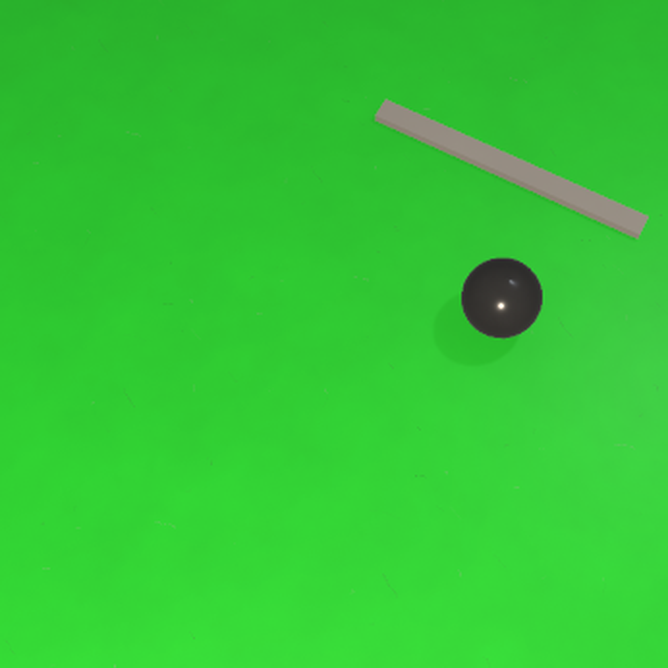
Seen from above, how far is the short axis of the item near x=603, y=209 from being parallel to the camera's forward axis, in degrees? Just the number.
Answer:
29
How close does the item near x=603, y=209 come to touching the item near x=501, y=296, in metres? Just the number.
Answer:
0.082
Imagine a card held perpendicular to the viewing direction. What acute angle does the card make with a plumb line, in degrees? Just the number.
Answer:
67
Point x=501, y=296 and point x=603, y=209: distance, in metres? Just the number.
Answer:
0.140
